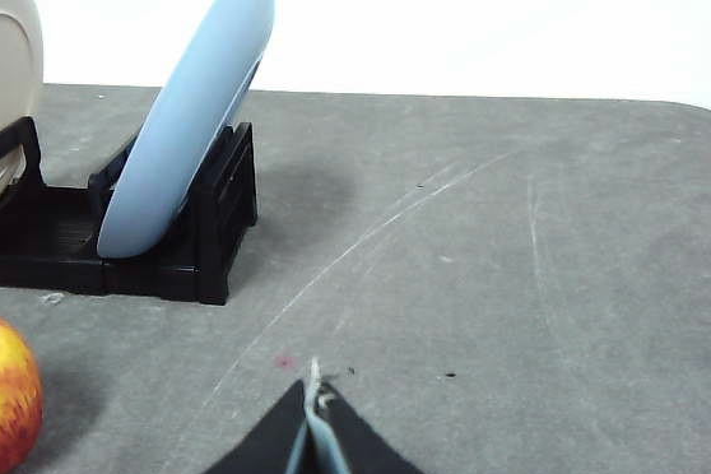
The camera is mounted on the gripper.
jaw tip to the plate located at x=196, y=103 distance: 18.2cm
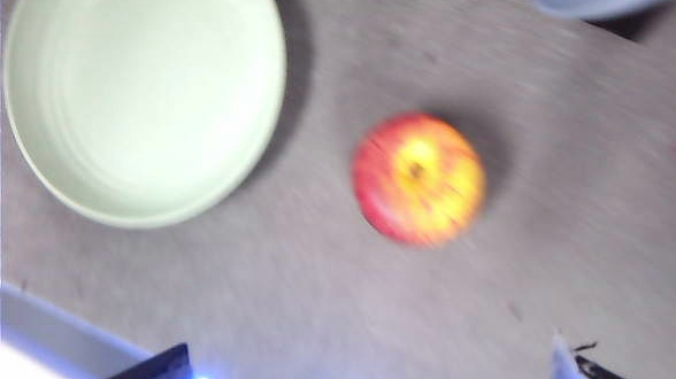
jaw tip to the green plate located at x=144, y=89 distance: 31.1cm
